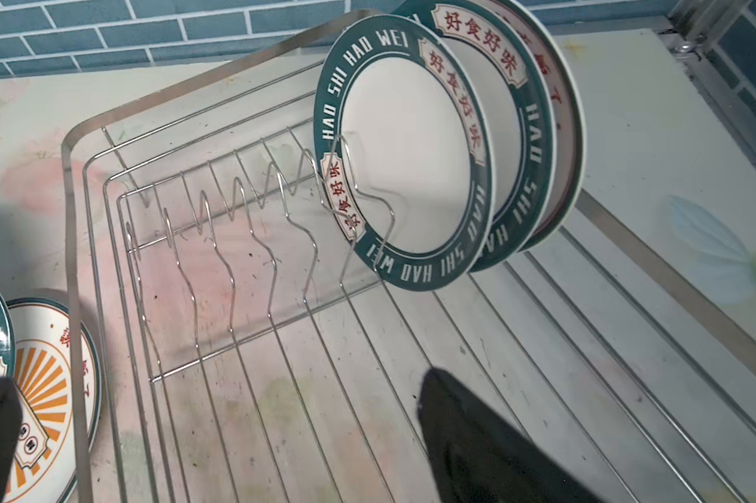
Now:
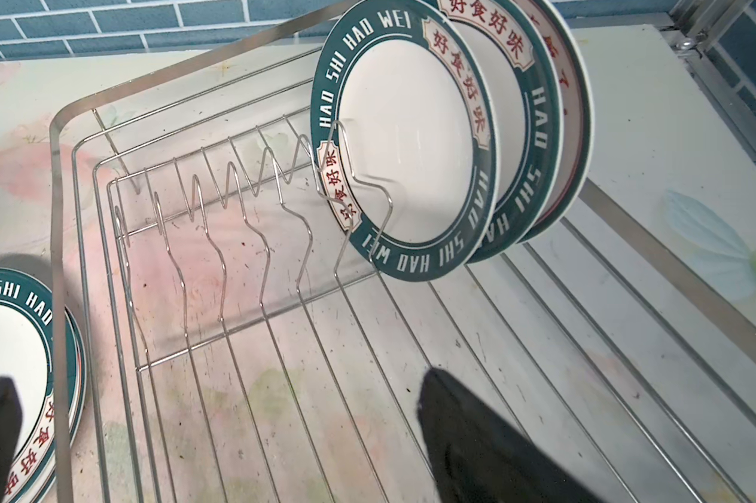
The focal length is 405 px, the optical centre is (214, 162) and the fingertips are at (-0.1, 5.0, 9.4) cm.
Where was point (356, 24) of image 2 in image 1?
[355, 41]
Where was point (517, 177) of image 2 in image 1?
[514, 190]
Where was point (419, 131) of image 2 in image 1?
[419, 145]
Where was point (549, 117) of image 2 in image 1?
[542, 132]
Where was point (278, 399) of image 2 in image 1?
[287, 408]
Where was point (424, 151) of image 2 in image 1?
[424, 164]
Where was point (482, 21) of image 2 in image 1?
[477, 39]
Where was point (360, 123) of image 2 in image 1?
[361, 136]
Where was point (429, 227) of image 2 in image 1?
[430, 238]
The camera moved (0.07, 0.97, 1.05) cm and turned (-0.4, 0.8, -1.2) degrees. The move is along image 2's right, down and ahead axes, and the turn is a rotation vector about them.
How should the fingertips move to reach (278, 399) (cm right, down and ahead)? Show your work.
In image 1: (287, 408)
Lens distortion: small
Corrected for the turn = (287, 408) rotated by (0.4, -0.8, 1.2) degrees = (276, 405)
Shift in y = 405 − 399 = 6 px, too small to triangulate
Depth ≈ 29.4 cm
Right of the camera ≈ 4.6 cm
Down from the camera ≈ 16.1 cm
From the fingertips = (right, down, depth) − fingertips = (4.6, 16.1, 29.4) − (-0.1, 5.0, 9.4) = (4.7, 11.1, 20.0) cm
Is that point where the fingertips would close? no
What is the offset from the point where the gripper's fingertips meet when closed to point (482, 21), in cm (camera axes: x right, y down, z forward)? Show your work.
In image 1: (477, 39)
Lens distortion: small
Corrected for the turn = (477, 39) rotated by (0.4, -0.8, 1.2) degrees = (472, 42)
Shift in y = 42 − 21 = 21 px
Pixels from centre = 42 − 162 = -120 px
Depth = (focal length × move down − pixels from centre × move ahead) ÷ shift = (405 × 0.97 − (-120) × 1.05) ÷ 21 = (392.85 − (-126)) ÷ 21 = 518.85 ÷ 21 = 24.7 cm
Right of the camera ≈ 16.4 cm
Down from the camera ≈ -8.1 cm
From the fingertips = (right, down, depth) − fingertips = (16.4, -8.1, 24.7) − (-0.1, 5.0, 9.4) = (16.5, -13.1, 15.3) cm
Is that point where the fingertips would close? no
